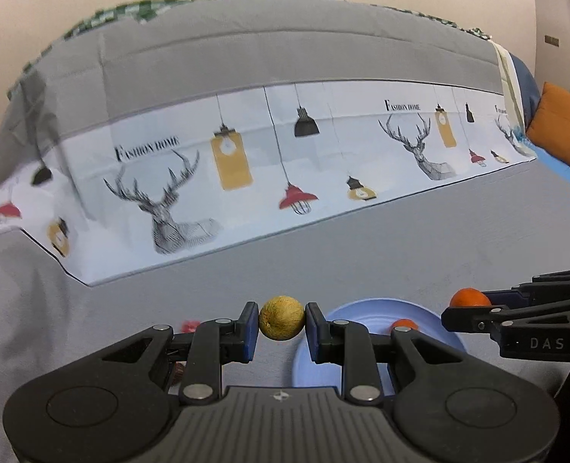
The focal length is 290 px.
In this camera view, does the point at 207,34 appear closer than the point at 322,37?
Yes

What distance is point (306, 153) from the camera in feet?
1.88

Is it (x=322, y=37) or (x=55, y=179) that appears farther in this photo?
(x=322, y=37)

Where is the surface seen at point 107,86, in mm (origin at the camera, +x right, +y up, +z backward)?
(-339, 283, -416)

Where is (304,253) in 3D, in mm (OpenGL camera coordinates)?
(31, -35, -446)

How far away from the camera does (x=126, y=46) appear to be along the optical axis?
0.41m

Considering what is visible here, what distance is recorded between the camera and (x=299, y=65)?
1.781 feet

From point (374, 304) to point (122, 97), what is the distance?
0.56 metres

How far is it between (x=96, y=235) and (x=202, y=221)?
8.50 inches

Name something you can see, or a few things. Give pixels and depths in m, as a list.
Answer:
- orange (469, 296): 0.177 m
- yellow-brown fruit (282, 318): 0.139 m
- blue plate (368, 310): 0.328 m
- grey deer-and-lamp duvet (253, 157): 0.546 m

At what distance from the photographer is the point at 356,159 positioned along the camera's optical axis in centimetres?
60.8

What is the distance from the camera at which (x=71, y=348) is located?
0.928ft

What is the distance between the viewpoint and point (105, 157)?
448 millimetres

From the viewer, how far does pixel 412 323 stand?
0.29m

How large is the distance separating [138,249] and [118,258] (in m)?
0.04

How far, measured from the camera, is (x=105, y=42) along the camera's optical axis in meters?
0.39

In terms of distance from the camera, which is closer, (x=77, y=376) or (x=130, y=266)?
(x=77, y=376)

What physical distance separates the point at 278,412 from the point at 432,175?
718mm
